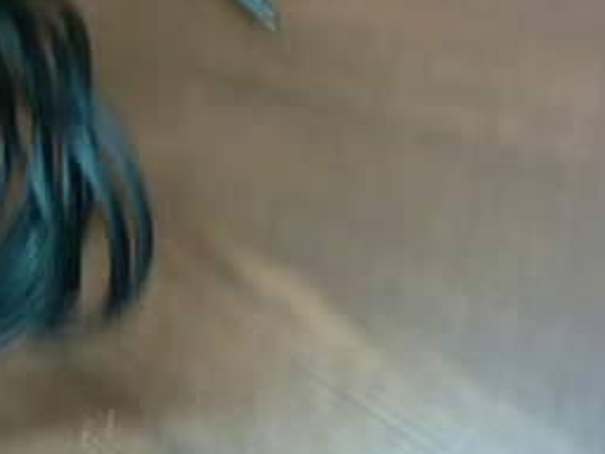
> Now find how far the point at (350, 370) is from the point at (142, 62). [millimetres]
Approximately 167 mm.
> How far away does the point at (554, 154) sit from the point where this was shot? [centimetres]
Roughly 30.0 cm from the viewpoint.
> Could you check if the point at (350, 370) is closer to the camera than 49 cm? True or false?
true
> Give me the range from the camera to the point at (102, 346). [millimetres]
286 mm from the camera.
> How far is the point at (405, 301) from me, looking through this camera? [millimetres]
282 mm, roughly.
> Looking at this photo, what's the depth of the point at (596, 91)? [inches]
Roughly 12.2 in.
